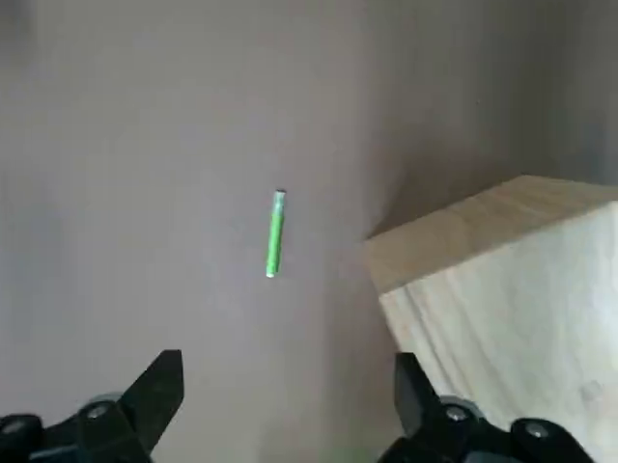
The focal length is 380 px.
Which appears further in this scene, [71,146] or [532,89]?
[71,146]

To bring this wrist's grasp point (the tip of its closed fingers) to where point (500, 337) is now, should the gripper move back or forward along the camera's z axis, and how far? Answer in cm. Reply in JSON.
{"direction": "forward", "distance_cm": 21.0}

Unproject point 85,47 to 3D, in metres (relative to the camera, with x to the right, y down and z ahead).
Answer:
(-0.315, -0.265, 0.518)

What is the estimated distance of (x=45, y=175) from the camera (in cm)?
56.2

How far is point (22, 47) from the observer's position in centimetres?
52.2

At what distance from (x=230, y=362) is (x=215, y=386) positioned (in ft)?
0.178

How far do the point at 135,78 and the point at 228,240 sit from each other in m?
0.265

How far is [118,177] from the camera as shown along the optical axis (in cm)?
55.8

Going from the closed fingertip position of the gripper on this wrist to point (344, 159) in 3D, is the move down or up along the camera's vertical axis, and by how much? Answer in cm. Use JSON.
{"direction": "up", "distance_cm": 16.2}

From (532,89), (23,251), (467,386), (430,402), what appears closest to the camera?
(430,402)

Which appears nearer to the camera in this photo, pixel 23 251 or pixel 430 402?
pixel 430 402

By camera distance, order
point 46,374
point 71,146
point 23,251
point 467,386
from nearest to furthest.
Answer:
point 467,386 → point 71,146 → point 23,251 → point 46,374

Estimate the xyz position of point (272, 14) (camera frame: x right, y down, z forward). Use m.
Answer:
(-0.051, -0.299, 0.500)

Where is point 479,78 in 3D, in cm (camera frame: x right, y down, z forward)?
(23.1, -21.7, 50.8)

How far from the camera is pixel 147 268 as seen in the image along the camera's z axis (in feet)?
1.932

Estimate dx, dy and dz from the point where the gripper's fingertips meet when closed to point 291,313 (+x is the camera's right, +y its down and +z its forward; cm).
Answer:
(-2.3, 7.1, 44.0)

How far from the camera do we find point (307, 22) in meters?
0.500

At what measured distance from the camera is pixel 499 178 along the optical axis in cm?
53.8

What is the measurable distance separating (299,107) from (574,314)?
0.408 metres

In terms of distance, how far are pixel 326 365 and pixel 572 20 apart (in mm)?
601

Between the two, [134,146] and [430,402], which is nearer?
[430,402]

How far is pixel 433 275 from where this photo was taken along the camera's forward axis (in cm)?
35.8

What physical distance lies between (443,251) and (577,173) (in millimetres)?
296

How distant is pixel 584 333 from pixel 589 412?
89 mm

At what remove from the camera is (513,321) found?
36.2 cm

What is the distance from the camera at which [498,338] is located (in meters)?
0.367

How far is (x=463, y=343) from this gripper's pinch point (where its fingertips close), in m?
0.273
